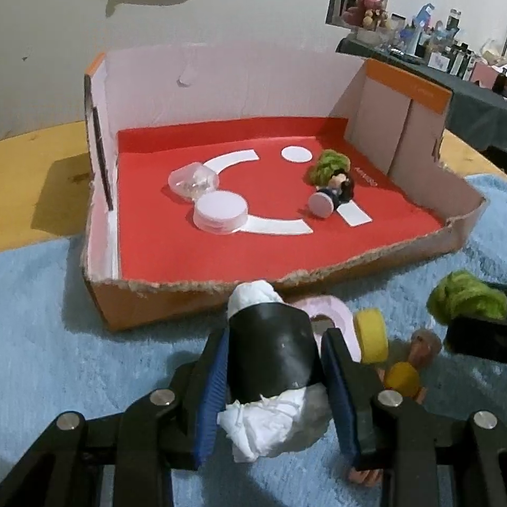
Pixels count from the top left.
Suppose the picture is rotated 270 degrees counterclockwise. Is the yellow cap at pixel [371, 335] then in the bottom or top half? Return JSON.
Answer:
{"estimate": "bottom"}
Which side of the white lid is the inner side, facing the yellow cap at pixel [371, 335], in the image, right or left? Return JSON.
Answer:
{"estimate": "right"}
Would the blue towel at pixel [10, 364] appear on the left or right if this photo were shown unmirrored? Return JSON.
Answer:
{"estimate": "left"}
